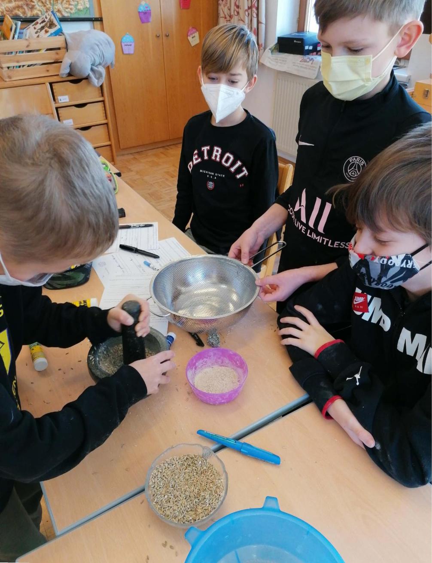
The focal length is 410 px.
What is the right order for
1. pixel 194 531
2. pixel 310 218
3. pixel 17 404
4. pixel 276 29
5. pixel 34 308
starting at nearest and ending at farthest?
1. pixel 194 531
2. pixel 17 404
3. pixel 34 308
4. pixel 310 218
5. pixel 276 29

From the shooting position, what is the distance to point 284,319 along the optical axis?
0.94m

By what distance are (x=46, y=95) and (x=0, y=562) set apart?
127 inches

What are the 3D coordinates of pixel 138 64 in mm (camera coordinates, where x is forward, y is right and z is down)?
(3744, -709, -1994)

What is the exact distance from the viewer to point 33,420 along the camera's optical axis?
653mm

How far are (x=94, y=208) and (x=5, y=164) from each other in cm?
13

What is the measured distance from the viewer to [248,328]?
99cm

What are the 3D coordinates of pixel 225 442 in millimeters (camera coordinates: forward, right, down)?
(709, 17, 281)

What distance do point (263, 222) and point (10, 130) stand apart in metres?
0.83

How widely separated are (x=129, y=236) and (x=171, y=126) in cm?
323

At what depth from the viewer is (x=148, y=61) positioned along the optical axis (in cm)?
378

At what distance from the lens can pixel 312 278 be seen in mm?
1061

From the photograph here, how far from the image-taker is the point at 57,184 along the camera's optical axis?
1.86 ft

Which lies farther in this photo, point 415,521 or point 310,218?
point 310,218

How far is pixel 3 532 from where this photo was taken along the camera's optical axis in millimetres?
850

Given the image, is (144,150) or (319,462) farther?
(144,150)

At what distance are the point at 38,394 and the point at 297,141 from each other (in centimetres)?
94

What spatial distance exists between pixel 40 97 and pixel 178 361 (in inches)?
121

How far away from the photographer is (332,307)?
0.95m

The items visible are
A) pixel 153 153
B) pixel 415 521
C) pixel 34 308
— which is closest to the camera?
pixel 415 521

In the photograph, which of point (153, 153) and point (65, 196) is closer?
point (65, 196)

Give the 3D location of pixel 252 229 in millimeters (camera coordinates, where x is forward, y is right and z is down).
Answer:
(1242, 111, -157)

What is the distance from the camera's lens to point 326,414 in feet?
2.52
